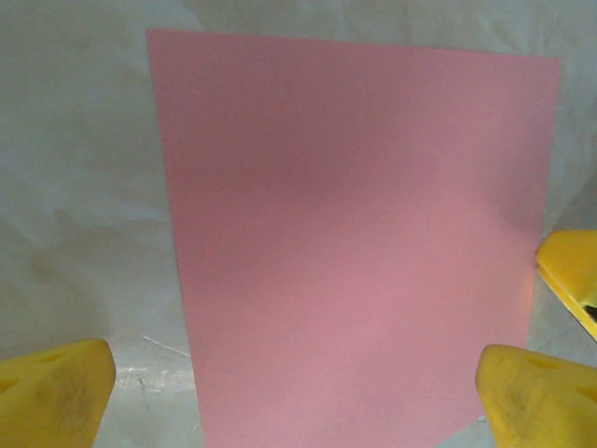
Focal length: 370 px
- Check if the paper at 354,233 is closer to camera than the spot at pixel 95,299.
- no
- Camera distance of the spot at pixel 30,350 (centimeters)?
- 9.5 centimeters
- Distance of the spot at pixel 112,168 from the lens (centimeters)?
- 9.5 centimeters
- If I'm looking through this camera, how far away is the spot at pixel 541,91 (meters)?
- 0.178 meters
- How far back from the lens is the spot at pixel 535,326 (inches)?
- 8.8 inches
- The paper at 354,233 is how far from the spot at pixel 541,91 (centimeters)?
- 12.6 centimeters
